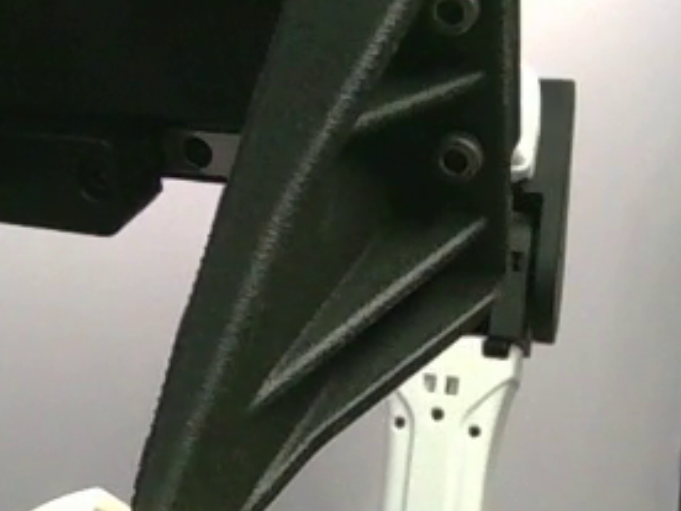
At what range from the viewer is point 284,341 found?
0.434ft

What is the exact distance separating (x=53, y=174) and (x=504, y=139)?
83 mm

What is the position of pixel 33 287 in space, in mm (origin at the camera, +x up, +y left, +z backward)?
(-23, 224, -771)

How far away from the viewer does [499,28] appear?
0.149 meters

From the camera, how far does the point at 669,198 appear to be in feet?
2.593

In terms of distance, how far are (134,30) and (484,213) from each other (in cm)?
6.6

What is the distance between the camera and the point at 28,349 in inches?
30.49

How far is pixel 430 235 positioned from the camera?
0.155 m

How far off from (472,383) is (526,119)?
4.82 inches

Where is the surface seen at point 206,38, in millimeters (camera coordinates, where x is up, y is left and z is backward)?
(35, 22, -172)

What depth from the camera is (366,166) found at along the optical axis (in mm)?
146

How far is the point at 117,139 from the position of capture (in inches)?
7.24

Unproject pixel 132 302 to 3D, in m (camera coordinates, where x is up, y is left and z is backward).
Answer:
(-0.034, 0.152, -0.774)

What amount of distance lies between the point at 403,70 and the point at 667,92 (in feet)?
2.222

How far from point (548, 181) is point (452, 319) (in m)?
0.347

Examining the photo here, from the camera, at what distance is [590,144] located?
0.783m

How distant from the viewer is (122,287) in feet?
2.536
